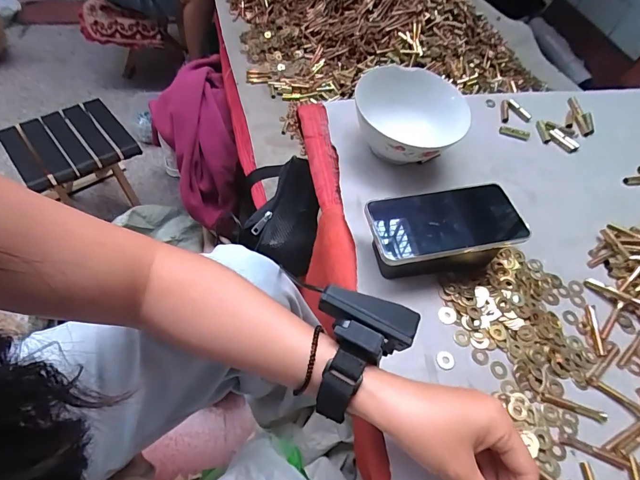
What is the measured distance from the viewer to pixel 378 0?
944mm

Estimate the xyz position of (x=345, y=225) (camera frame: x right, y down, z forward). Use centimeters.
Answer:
(3.0, -1.8, 45.2)

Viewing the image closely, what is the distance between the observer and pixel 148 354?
1.097 feet

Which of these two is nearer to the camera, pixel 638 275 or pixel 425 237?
pixel 425 237

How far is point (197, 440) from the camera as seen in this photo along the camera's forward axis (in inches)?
29.22

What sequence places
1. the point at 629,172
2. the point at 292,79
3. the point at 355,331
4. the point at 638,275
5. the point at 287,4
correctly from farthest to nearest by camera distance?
the point at 287,4 → the point at 292,79 → the point at 629,172 → the point at 638,275 → the point at 355,331

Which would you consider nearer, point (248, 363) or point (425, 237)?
point (248, 363)

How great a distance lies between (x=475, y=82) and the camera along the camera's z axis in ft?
2.557

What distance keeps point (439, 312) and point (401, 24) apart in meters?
0.736

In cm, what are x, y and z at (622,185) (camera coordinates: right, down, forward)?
(42.6, -7.8, 55.3)

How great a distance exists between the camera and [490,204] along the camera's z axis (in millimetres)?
416

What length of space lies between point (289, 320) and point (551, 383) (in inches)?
11.06

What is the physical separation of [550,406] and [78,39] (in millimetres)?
1909

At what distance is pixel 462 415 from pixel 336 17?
104.6cm

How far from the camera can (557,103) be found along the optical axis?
0.626 metres

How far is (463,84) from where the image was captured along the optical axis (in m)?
0.772

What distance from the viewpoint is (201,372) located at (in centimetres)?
35.5

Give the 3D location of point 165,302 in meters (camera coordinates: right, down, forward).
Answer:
(-0.113, 0.046, 0.268)

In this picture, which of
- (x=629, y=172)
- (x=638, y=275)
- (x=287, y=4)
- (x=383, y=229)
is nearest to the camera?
(x=383, y=229)

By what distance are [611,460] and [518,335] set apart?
0.403ft

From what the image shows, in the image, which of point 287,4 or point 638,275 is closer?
point 638,275

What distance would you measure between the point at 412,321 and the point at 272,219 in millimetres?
369

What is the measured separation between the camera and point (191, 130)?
89.4cm
